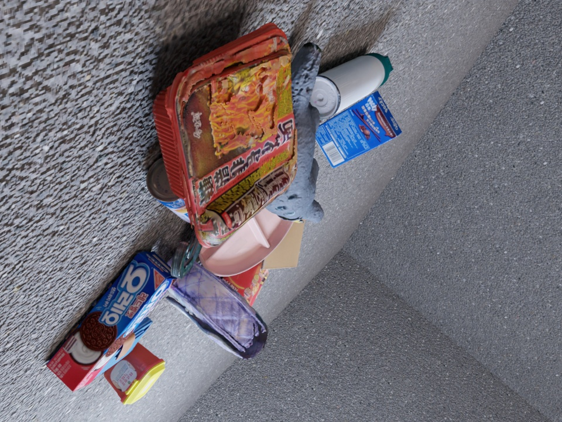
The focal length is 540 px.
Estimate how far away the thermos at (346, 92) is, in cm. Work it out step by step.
Opposite edges: (311, 104), (388, 58)
Real size parallel to the image plane: about 14.8 cm
Size in pixels = sqrt((388 - 311)^2 + (104 - 58)^2) = 90 px
Distance = focal length * real size / size in pixels = 540 * 14.8 / 90 = 88.8 cm
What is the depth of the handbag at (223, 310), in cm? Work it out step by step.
Opposite edges: (177, 279), (259, 352)
Real size parallel to the image plane: about 16.5 cm
Size in pixels = sqrt((259 - 177)^2 + (352 - 279)^2) = 110 px
Distance = focal length * real size / size in pixels = 540 * 16.5 / 110 = 81.0 cm
